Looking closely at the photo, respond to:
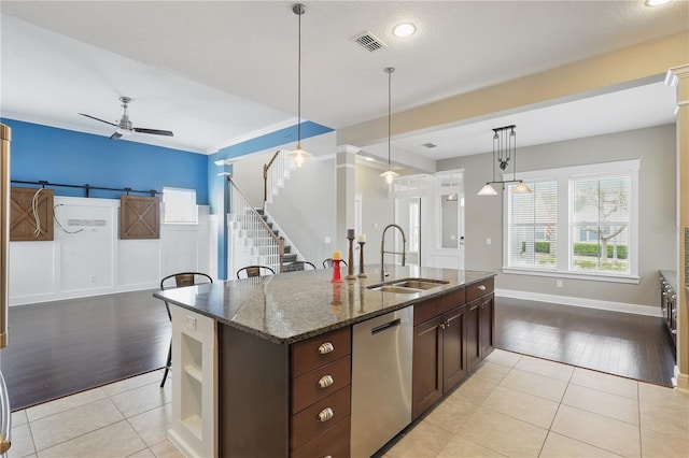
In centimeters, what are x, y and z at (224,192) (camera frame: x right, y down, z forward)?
(-277, -83, 780)

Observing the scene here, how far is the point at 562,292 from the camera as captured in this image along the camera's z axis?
242 inches

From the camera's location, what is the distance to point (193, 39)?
288cm

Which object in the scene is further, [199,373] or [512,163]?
[512,163]

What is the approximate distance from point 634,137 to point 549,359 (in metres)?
4.26

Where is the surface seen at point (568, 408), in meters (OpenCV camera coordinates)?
(1.71, 1.37, 2.58)

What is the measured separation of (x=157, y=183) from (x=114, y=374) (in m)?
5.47

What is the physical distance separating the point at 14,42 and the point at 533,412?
5.89 m

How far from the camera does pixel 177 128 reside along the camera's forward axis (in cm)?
649

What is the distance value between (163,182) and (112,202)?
1122 millimetres

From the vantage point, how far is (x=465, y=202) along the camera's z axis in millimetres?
7312

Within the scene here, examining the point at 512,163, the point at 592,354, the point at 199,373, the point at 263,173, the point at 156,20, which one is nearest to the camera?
the point at 199,373

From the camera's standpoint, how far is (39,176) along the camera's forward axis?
6.05 meters

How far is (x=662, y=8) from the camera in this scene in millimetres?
2443

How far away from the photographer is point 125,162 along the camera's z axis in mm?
7133

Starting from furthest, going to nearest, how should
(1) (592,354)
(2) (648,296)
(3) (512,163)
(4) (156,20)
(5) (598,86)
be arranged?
(3) (512,163) > (2) (648,296) > (1) (592,354) > (5) (598,86) > (4) (156,20)

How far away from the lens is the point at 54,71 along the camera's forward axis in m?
4.14

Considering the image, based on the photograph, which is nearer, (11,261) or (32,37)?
(32,37)

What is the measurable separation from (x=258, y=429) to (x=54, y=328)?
454 centimetres

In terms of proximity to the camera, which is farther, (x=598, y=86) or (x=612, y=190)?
(x=612, y=190)

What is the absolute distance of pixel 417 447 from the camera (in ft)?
6.88

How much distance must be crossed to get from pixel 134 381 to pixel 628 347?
5156mm

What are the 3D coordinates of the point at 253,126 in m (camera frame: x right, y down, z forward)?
(-1.71, -1.94, 6.37)
